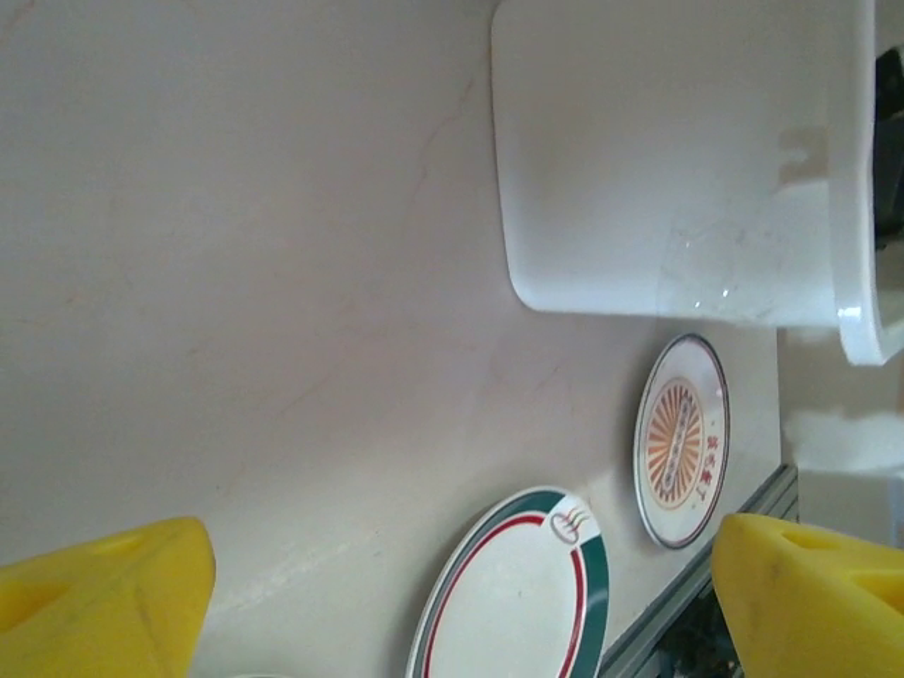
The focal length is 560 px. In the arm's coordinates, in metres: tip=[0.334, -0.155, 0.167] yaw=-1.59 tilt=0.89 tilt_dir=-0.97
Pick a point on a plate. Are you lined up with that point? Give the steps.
Plate: at (682, 420)
Spot straight below the gripper: (171, 443)
Error right in the picture: about 0.417 m
Error up in the picture: about -0.034 m (as if seen from straight overhead; perspective puts the point's pixel above the landing spot)
Picture right, in the arm's axes = (cos(yaw), sin(yaw)) = (cos(-1.59), sin(-1.59)) = (-0.019, -1.000)
Picture up, in the arm's axes = (-sin(yaw), cos(yaw)) = (1.000, -0.019)
Move = error right * picture right + error up * picture up = 0.417 * (-0.019, -1.000) + (-0.034) * (1.000, -0.019) = (-0.042, -0.416) m
Goal = tip + move = (0.334, -0.155) + (-0.042, -0.416) = (0.292, -0.571) m
Distance to move = sqrt((-0.042)^2 + (-0.416)^2) = 0.418 m
Lined up (within 0.02 m)? 0.418 >= 0.02, so no
